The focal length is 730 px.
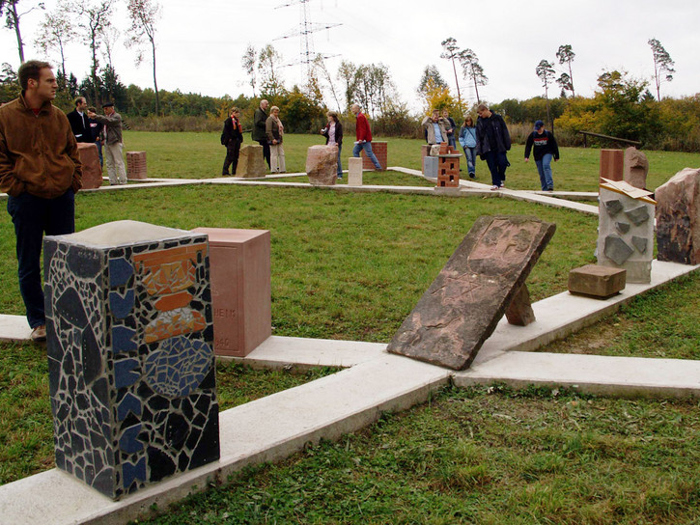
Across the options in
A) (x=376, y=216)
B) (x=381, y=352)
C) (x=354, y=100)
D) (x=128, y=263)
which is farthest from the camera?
(x=354, y=100)

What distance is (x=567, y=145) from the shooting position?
32054mm

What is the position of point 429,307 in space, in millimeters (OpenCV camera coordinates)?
(548, 310, 5001)

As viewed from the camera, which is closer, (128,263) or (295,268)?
(128,263)

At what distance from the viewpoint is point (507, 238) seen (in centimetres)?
525

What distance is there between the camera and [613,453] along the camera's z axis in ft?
11.3

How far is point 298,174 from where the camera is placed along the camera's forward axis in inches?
672

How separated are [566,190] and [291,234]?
7.04m

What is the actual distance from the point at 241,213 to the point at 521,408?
24.9ft

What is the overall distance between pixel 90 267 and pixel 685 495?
2643mm

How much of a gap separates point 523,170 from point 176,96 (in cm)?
5758

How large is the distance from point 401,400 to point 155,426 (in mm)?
1445

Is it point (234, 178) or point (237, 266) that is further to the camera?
point (234, 178)

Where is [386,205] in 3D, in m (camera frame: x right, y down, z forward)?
(0.61, -0.95, 12.00)

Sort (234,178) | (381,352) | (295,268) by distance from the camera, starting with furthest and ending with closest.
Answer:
(234,178) → (295,268) → (381,352)

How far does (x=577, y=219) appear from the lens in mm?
10852

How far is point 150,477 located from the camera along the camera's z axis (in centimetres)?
309

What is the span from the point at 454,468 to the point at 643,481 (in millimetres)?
847

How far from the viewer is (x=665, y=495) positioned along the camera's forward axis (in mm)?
3035

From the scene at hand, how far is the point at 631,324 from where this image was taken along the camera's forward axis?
5.69 metres

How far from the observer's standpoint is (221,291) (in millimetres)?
4821

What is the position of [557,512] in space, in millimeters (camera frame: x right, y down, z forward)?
(862, 1041, 2968)

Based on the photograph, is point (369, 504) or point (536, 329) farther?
point (536, 329)
